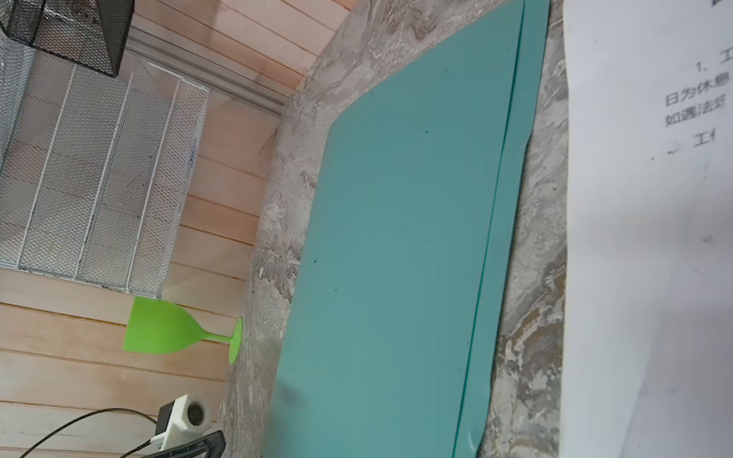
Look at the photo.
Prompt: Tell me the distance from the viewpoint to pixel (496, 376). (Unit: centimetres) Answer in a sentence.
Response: In this image, the depth of pixel (496, 376) is roughly 17.2cm.

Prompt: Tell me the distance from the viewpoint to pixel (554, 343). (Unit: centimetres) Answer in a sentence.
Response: In this image, the depth of pixel (554, 343) is roughly 15.4cm.

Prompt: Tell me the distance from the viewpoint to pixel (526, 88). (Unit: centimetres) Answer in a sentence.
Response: In this image, the depth of pixel (526, 88) is roughly 20.6cm.

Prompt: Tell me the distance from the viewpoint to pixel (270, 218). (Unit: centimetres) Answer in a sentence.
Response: In this image, the depth of pixel (270, 218) is roughly 64.1cm.

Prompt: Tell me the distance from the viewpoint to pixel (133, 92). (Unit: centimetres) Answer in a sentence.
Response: In this image, the depth of pixel (133, 92) is roughly 59.6cm.

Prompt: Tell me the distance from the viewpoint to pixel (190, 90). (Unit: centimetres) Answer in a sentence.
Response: In this image, the depth of pixel (190, 90) is roughly 64.3cm.

